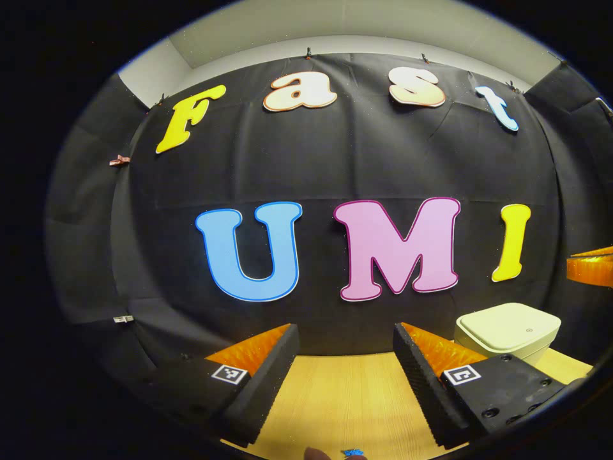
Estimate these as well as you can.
What is the distance between the camera and the spot at pixel 374,306? Answer in a sentence.
Answer: The depth is 0.532 m.
Along the viewing direction, how far away is the spot at pixel 205,250? Tell me briefly.
Answer: 0.572 m from the camera.
Could you estimate how far the spot at pixel 341,280 is from the camera? Answer in a sentence.
Answer: I'd estimate 0.535 m.
Could you check if the spot at pixel 293,191 is closer to the camera than 1 m? Write 1 for yes and 0 for no.
Answer: 1
The spot at pixel 432,246: more than 1 m from the lens or not? Write 1 for yes and 0 for no.
Answer: 0
How far from the camera would you say the spot at pixel 485,365 is? Tell me briefly.
Answer: Roughly 0.042 m from the viewpoint.
For this image, determine the depth of the spot at pixel 360,359. Tell me briefly.
Answer: Around 0.584 m.
